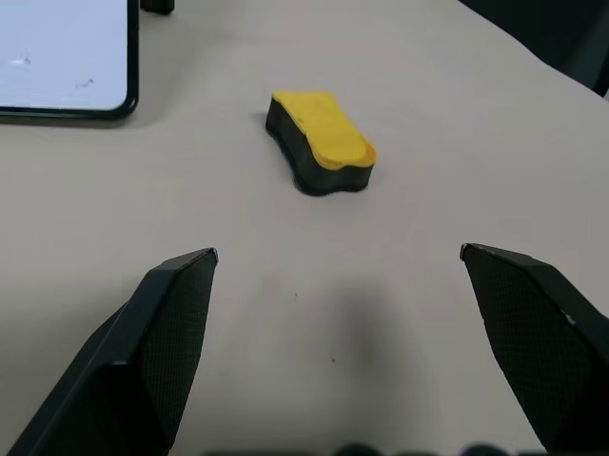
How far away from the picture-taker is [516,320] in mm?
78

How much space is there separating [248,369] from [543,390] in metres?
0.076

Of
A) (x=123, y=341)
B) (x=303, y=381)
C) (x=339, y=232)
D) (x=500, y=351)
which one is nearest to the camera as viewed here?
(x=123, y=341)

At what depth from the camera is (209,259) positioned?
0.098 meters

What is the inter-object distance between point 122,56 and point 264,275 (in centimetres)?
12.8

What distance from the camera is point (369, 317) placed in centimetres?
13.5

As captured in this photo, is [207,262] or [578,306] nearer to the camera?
[578,306]

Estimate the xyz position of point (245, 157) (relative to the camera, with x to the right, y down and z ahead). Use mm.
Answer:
(-27, -35, 189)

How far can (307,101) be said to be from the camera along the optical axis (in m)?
0.196

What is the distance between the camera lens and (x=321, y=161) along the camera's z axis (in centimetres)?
16.8

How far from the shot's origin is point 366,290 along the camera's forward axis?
14.3 cm

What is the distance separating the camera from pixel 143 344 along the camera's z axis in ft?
0.193

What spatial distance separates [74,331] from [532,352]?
119mm

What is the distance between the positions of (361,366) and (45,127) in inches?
6.80

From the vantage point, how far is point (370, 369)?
0.401ft

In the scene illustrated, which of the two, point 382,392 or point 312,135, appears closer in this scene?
point 382,392

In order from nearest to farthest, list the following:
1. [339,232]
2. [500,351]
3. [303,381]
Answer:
[500,351]
[303,381]
[339,232]

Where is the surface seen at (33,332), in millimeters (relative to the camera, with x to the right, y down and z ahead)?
(-78, 31, 108)

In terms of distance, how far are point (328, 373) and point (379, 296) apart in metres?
0.037

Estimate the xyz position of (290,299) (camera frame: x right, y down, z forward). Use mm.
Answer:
(-3, 26, 133)

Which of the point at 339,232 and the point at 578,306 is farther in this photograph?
the point at 339,232

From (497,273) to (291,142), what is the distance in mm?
125

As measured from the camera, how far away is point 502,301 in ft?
0.271
